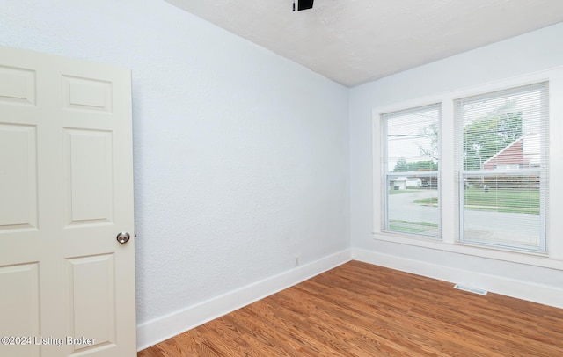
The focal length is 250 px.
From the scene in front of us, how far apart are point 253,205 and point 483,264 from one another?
2.79 metres

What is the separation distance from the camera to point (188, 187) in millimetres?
2314

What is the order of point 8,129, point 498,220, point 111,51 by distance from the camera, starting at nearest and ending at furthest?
point 8,129, point 111,51, point 498,220

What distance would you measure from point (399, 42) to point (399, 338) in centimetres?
295

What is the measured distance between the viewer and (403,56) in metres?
3.18

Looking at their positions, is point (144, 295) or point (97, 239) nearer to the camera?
point (97, 239)

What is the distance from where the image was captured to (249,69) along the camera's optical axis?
2.79 m

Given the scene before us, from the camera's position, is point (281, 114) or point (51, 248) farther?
point (281, 114)

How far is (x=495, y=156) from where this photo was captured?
297 centimetres

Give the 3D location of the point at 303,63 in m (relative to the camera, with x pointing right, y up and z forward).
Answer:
(0.28, 1.51, 3.34)

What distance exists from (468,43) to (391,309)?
3.04 metres

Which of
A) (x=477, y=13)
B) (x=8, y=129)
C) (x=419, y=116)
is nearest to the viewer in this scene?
(x=8, y=129)

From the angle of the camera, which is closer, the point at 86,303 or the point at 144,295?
the point at 86,303

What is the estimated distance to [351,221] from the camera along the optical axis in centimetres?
426

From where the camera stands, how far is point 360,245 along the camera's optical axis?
4145 millimetres

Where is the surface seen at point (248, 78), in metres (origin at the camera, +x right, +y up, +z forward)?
(-0.36, 1.09, 2.78)

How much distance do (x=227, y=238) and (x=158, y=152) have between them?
1057 mm

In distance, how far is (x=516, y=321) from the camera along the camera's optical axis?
7.64ft

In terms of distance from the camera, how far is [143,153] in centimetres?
206

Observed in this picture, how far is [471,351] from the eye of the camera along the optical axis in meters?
1.94

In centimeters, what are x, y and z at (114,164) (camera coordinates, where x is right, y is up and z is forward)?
(-114, 9, 174)

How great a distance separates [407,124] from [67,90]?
3.85m

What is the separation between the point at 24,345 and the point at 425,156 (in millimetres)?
4261
